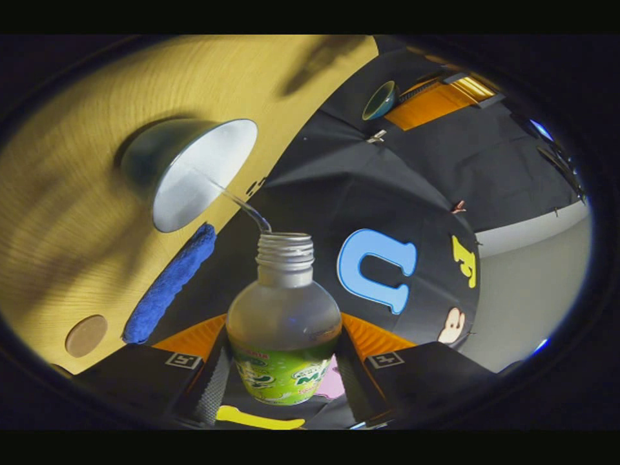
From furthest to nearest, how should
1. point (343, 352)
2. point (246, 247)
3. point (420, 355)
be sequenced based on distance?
point (246, 247), point (343, 352), point (420, 355)

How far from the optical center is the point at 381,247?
2.017 ft

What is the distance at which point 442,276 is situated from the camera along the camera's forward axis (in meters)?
0.641

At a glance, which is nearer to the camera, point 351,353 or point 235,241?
point 351,353

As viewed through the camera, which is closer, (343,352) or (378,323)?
(343,352)

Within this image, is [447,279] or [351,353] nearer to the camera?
[351,353]

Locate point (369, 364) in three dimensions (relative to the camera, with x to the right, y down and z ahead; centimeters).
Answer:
(2.7, 6.1, 6.6)

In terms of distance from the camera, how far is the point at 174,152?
6.1cm

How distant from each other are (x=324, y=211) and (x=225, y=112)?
49.2 cm

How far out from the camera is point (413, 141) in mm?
601

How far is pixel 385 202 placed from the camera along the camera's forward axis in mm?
628

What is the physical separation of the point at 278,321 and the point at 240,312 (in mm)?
21

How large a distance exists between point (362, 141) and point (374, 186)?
0.593ft

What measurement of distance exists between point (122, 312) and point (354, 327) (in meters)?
0.283

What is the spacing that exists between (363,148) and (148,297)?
716 mm

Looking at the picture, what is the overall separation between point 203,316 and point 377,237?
0.555 metres

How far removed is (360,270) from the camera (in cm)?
61.0

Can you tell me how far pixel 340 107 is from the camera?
607 millimetres

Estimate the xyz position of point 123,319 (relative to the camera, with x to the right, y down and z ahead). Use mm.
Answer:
(-257, 140, 170)

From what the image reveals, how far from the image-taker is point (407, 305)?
2.084 feet

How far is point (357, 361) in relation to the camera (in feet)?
0.239

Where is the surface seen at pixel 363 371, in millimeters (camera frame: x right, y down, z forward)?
(25, 64, 64)

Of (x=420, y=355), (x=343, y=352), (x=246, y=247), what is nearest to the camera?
(x=420, y=355)
